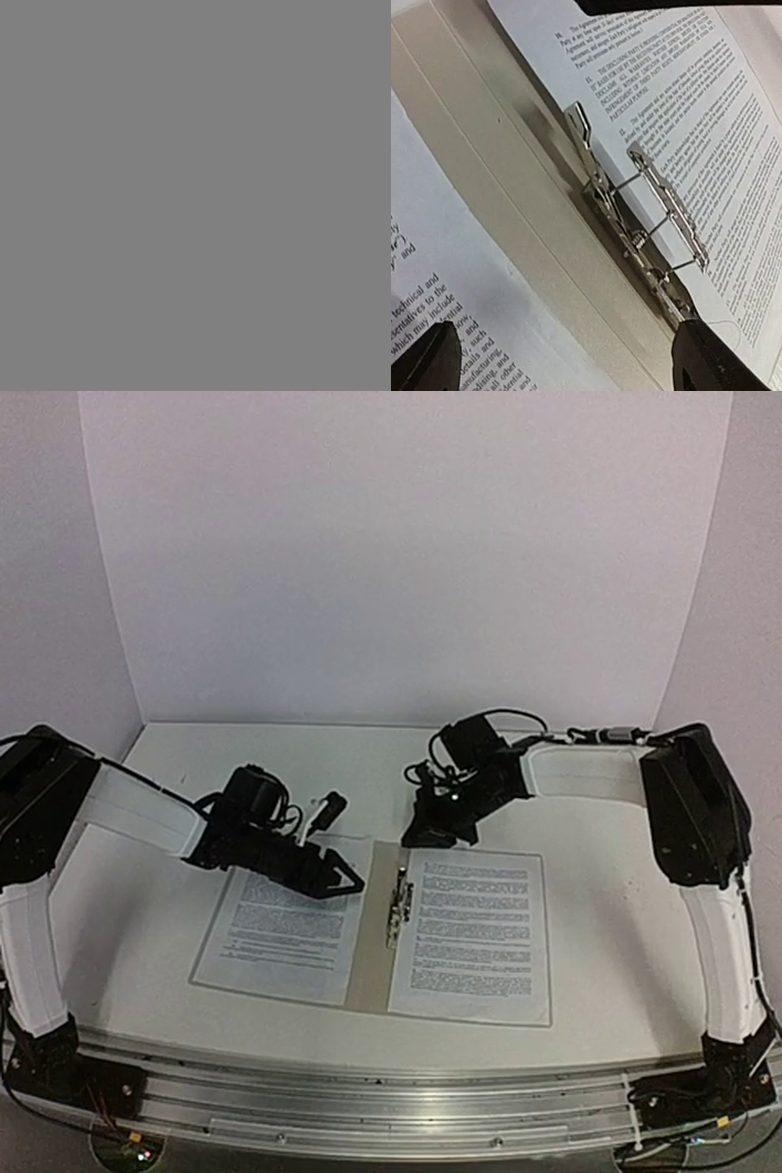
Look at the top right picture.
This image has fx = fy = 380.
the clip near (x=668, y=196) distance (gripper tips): 11.7 centimetres
